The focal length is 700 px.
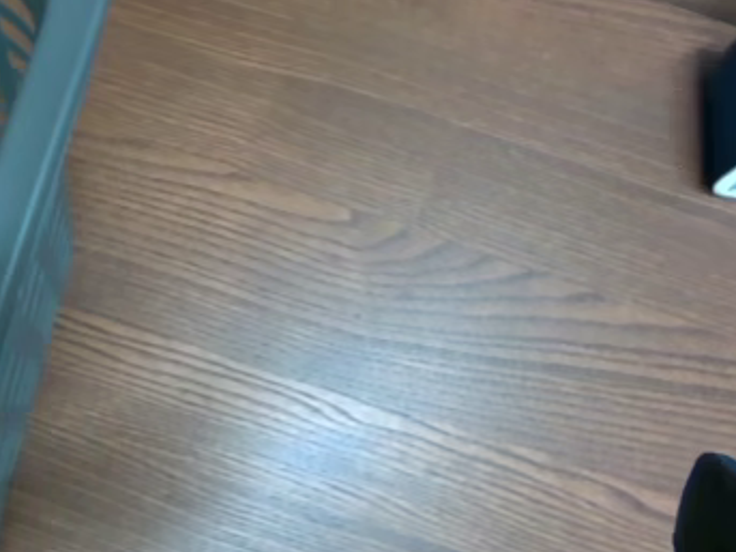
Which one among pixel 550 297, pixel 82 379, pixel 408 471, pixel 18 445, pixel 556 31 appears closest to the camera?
pixel 18 445

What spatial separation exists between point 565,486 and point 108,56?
1.388 ft

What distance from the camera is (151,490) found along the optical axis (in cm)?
41.4

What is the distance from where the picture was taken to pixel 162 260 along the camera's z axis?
1.456 feet

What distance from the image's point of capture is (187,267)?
1.467ft

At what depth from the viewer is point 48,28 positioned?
0.566 ft

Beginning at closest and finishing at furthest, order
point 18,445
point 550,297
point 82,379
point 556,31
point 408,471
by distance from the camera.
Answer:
point 18,445 → point 82,379 → point 408,471 → point 550,297 → point 556,31

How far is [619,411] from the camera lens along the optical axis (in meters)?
0.50

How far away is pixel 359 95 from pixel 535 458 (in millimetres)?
275

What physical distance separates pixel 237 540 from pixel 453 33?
390mm

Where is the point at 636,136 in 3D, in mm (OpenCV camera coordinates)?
(198, -105, 555)

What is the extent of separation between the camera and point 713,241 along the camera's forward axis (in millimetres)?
551

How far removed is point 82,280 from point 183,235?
0.235ft

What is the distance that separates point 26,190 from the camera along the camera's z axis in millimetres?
163

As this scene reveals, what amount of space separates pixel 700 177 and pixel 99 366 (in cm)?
45.6

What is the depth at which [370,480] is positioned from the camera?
0.45 meters

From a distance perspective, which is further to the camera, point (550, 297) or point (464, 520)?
point (550, 297)

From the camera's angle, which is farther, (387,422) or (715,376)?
(715,376)

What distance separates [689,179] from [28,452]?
0.50 metres

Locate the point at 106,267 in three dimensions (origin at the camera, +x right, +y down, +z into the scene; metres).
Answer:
(-0.170, -0.005, 0.433)

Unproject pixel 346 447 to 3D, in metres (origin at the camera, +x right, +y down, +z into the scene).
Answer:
(-0.015, 0.109, 0.450)

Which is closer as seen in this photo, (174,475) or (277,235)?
(174,475)

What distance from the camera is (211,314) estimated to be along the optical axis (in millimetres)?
445
